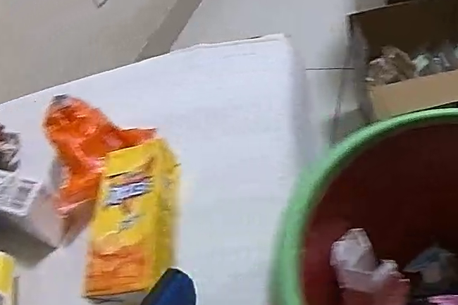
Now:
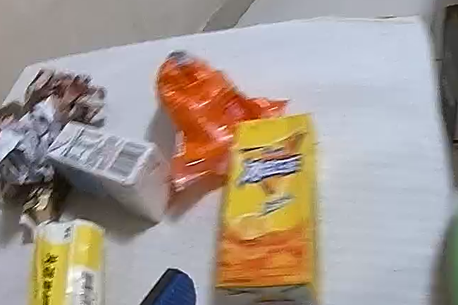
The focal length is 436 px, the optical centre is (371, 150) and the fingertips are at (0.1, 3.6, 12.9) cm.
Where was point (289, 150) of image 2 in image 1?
[145, 173]
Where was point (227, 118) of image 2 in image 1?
[105, 150]
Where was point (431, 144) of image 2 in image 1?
[278, 154]
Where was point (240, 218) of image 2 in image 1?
[103, 236]
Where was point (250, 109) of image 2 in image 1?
[126, 139]
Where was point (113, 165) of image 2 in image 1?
[12, 200]
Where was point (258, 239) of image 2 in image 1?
[114, 253]
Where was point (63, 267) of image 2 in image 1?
out of view
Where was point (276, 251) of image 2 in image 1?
[125, 262]
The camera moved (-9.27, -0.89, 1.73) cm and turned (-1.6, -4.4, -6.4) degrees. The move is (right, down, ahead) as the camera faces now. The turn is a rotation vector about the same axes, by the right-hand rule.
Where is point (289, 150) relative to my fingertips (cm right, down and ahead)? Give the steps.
In image 1: (145, 173)
Lens distortion: too large to triangulate
Estimated depth ≈ 29.0 cm
Right of the camera = (x - centre x) × depth / focal length = (289 - 371) × 29.0 / 436 = -5.5 cm
Down from the camera = (y - centre y) × depth / focal length = (150 - 150) × 29.0 / 436 = 0.0 cm
Offset = (right, down, depth) - fingertips = (-5.5, 0.0, 29.0) - (0.1, 3.6, 12.9) = (-5.6, -3.6, 16.1) cm
Would the fingertips close on that exact spot? no
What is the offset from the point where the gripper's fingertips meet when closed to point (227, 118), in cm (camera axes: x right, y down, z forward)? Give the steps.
In image 1: (105, 150)
Lens distortion: too large to triangulate
Estimated depth ≈ 32.8 cm
Right of the camera ≈ -11.3 cm
Down from the camera ≈ -2.5 cm
Offset = (right, down, depth) - fingertips = (-11.3, -2.5, 32.8) - (0.1, 3.6, 12.9) = (-11.4, -6.1, 19.9) cm
Would the fingertips close on that exact spot? no
